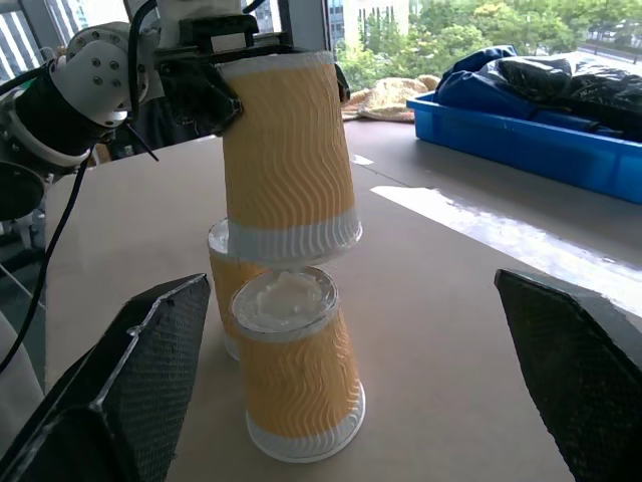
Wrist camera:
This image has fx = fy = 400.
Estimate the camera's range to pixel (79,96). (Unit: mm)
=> 277 millimetres
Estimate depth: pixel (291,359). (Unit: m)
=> 0.178 metres
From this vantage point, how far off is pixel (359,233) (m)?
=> 0.189 metres
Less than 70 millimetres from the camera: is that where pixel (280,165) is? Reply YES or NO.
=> NO
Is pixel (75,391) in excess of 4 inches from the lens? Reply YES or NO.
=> NO
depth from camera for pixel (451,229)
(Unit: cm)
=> 37.3 centimetres
